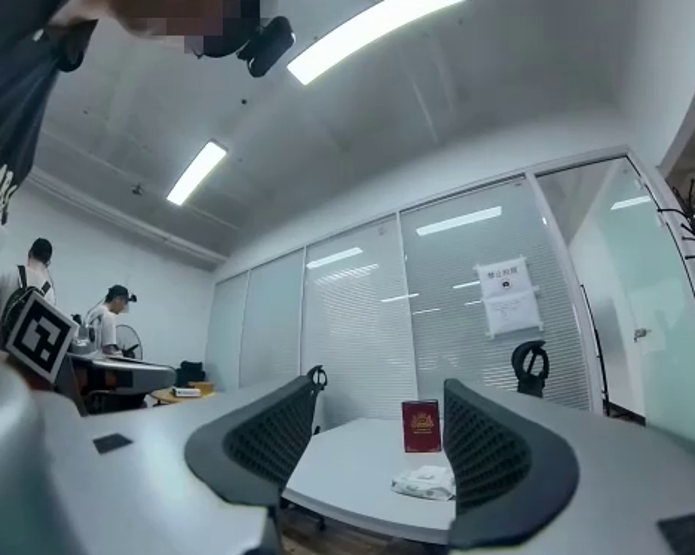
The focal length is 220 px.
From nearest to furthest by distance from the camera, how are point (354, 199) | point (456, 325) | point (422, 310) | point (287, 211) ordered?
point (456, 325)
point (422, 310)
point (354, 199)
point (287, 211)

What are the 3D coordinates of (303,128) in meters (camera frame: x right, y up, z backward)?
(-0.584, 1.835, -2.489)

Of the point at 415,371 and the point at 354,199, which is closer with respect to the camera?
the point at 415,371

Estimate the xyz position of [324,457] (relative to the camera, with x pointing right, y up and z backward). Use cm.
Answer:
(-11.9, -76.7, -82.0)

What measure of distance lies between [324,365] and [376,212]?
4.775ft

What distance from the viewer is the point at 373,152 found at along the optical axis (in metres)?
2.374

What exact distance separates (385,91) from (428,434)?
298.0 centimetres

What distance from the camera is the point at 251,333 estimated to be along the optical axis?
104.37 inches

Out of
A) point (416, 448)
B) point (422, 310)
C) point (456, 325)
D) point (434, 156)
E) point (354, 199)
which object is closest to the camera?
point (416, 448)

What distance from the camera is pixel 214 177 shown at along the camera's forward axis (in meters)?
3.127

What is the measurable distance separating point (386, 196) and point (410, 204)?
0.305 metres

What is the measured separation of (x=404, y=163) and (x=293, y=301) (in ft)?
5.955

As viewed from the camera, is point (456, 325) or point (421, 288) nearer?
point (456, 325)

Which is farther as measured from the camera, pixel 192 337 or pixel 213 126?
pixel 192 337

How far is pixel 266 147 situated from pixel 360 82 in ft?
4.832

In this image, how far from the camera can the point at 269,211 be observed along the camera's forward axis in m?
3.316

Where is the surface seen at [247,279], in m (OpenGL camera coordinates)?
(-1.412, -0.033, -3.092)

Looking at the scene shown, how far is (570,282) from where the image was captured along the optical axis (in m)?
0.966

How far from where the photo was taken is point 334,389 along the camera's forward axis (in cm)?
173.9

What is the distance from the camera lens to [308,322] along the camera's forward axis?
2.132 meters

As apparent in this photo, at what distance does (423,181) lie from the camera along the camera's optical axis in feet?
6.055

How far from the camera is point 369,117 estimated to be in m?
2.327

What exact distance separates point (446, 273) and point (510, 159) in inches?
44.26
